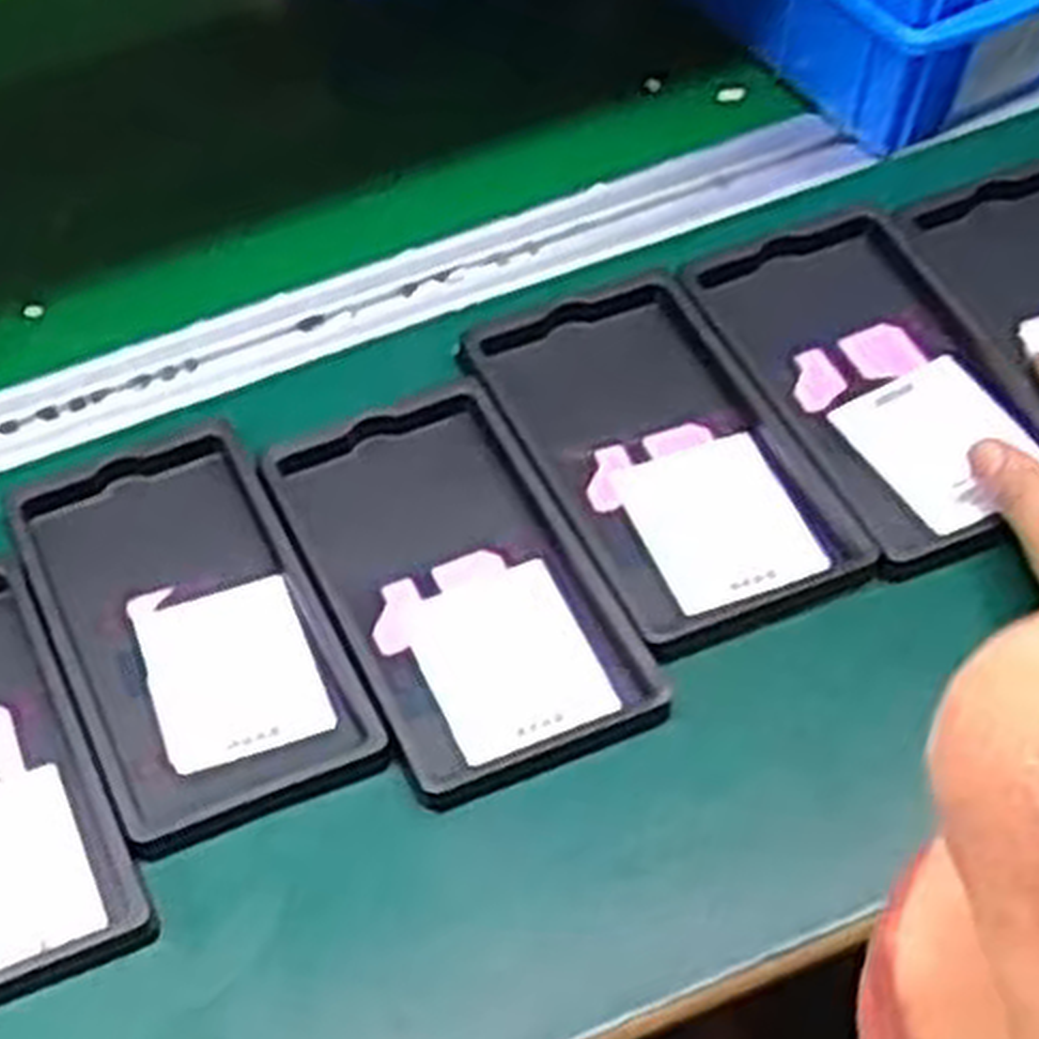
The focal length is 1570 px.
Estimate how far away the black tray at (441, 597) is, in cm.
56.2
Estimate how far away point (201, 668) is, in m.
0.553
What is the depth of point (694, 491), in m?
0.579
